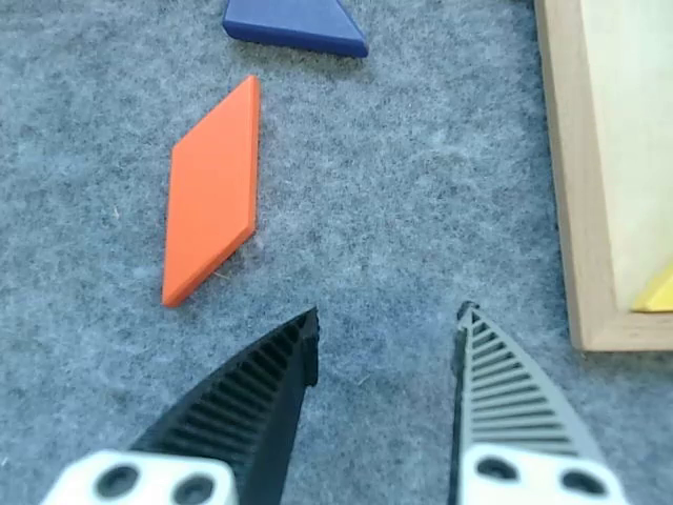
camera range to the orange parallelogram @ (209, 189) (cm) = 14.0
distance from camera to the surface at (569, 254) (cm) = 12.7
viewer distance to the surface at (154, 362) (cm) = 14.2
